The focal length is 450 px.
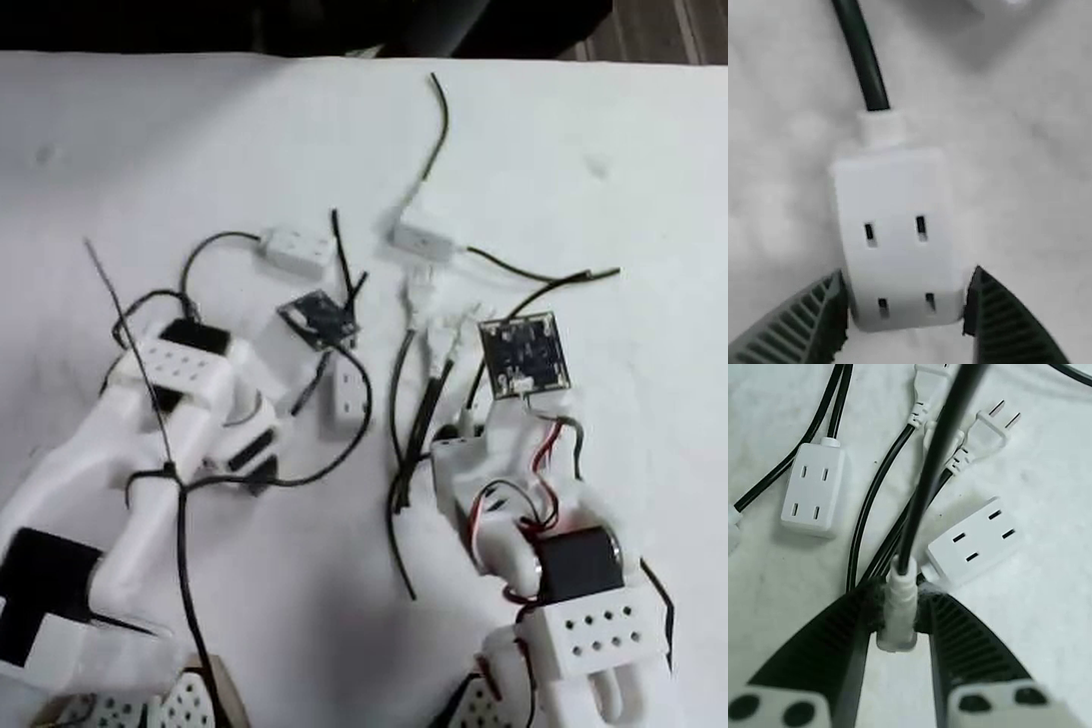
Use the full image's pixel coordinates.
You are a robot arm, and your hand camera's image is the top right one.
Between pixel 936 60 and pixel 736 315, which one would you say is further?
pixel 736 315

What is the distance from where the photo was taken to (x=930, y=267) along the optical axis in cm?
11.2

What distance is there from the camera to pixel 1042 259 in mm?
125

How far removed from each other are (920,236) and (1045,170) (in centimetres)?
3.4

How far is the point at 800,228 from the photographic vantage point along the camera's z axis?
4.39 inches

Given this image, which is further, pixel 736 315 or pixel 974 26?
pixel 736 315

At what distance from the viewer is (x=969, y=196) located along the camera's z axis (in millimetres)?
114

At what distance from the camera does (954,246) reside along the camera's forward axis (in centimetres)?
11.1

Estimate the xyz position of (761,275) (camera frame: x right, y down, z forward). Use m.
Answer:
(-0.040, 0.025, 0.116)

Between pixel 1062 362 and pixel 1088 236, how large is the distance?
4.2cm

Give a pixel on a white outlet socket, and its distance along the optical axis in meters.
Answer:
(892, 226), 0.108 meters

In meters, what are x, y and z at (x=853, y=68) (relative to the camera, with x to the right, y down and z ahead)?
(-0.012, -0.024, 0.094)

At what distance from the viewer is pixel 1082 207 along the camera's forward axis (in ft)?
0.390

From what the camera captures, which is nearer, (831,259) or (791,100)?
(791,100)

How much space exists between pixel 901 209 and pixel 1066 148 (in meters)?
0.041

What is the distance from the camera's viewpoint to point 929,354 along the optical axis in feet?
0.452

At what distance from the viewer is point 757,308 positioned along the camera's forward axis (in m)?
0.121
